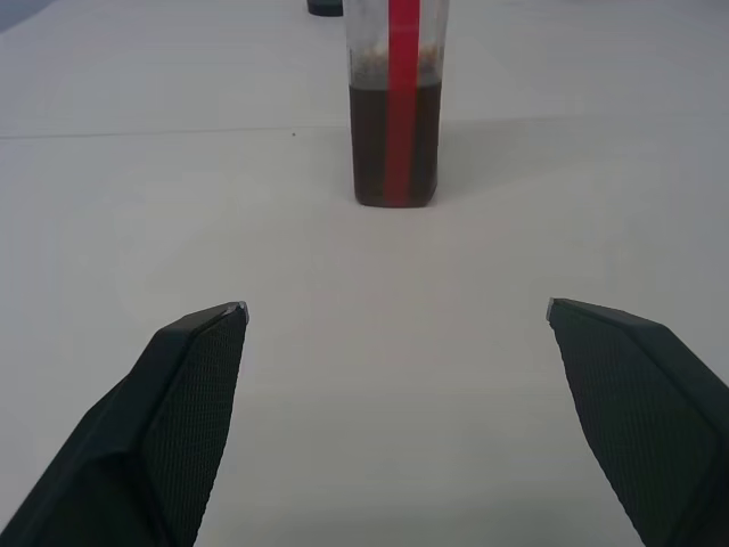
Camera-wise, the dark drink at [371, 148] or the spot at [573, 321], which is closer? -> The spot at [573, 321], I think.
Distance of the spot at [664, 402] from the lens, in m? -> Its depth is about 0.066 metres.
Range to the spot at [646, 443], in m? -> I'd estimate 0.070 metres.
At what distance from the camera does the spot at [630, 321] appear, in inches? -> It's roughly 3.1 inches from the lens.
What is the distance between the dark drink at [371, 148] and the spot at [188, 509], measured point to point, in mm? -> ~189 millimetres
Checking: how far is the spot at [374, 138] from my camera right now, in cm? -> Roughly 22.3 centimetres.
